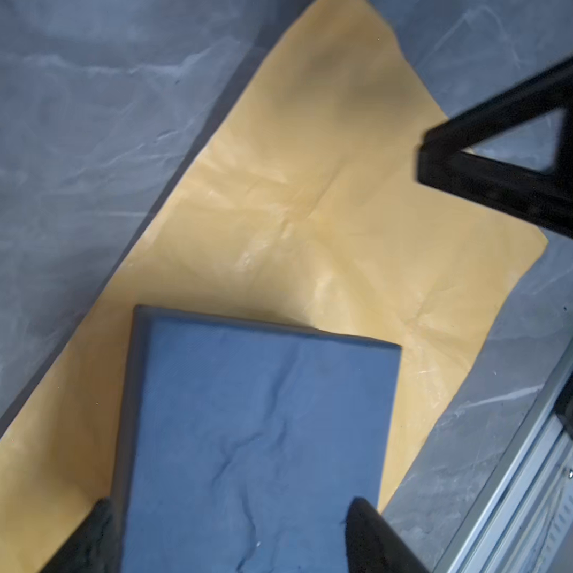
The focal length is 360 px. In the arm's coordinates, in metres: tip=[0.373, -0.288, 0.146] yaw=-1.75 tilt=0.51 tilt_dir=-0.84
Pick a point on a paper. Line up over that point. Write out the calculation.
Paper: at (297, 230)
Spot straight below the gripper: (184, 438)
Gap right in the image ≈ 0.094 m
Gap up in the image ≈ 0.093 m
Image right, in the arm's axes = (cos(yaw), sin(yaw)) = (cos(-1.75), sin(-1.75)) = (-0.178, -0.984)
Image up, in the arm's axes = (-sin(yaw), cos(yaw)) = (0.984, -0.178)
Move = gap right · image right + gap up · image up = 0.094 · (-0.178, -0.984) + 0.093 · (0.984, -0.178) = (0.075, -0.109) m
Target = tip + move = (0.373, -0.288) + (0.075, -0.109) = (0.448, -0.397) m
Length of the move = √(0.075² + (-0.109)²) = 0.132 m
Lined up before the move (within 0.02 m)? 0.132 ≥ 0.02, so no
